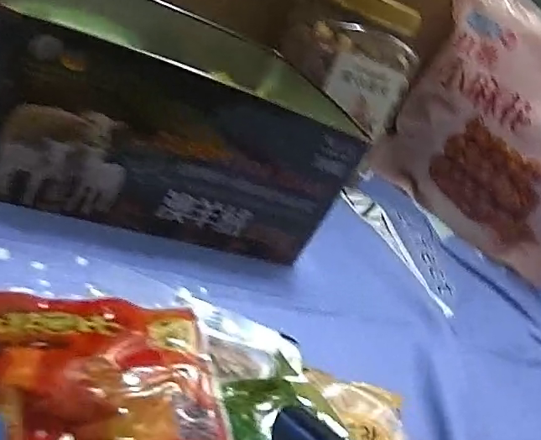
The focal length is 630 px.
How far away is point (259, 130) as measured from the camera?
28.7cm

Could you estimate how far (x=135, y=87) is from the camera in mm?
248

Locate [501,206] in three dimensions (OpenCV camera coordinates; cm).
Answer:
(21.6, -1.5, 55.4)

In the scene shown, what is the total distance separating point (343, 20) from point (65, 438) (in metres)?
0.377

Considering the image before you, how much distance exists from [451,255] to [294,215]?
8.77 inches

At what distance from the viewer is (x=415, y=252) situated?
1.525ft

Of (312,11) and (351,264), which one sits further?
(312,11)

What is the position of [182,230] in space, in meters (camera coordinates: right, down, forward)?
(-0.043, 0.005, 0.303)

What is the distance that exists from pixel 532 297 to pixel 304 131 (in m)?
0.361

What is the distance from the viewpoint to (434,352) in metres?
0.353

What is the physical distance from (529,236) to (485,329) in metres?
0.172

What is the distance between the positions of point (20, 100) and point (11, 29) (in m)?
0.030

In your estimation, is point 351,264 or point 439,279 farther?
point 439,279

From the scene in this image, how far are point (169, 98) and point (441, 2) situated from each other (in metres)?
0.393

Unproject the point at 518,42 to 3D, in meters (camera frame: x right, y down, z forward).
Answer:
(0.230, -0.161, 0.522)

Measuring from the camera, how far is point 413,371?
33.0cm

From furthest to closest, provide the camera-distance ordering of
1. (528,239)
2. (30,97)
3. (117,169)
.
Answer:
(528,239), (117,169), (30,97)

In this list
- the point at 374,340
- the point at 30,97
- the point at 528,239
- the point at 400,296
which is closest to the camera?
the point at 30,97

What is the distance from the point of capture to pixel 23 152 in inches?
9.51

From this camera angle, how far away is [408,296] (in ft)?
1.283

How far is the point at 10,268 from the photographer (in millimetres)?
219

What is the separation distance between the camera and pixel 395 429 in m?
0.246
